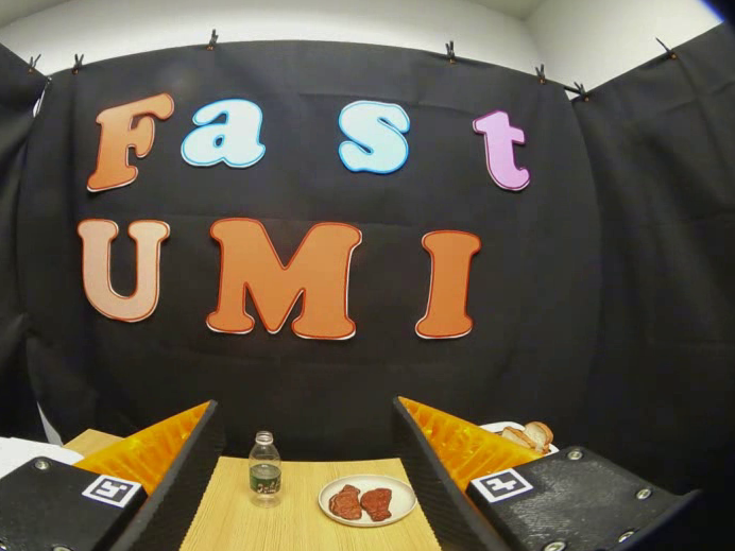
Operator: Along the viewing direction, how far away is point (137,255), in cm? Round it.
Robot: 72 cm.
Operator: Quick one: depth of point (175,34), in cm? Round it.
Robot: 76 cm.
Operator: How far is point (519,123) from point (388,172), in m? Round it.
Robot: 0.53 m.
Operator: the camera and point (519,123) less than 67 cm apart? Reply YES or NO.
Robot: NO.
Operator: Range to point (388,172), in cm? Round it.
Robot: 84 cm.
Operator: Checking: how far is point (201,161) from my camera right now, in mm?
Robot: 751 mm.
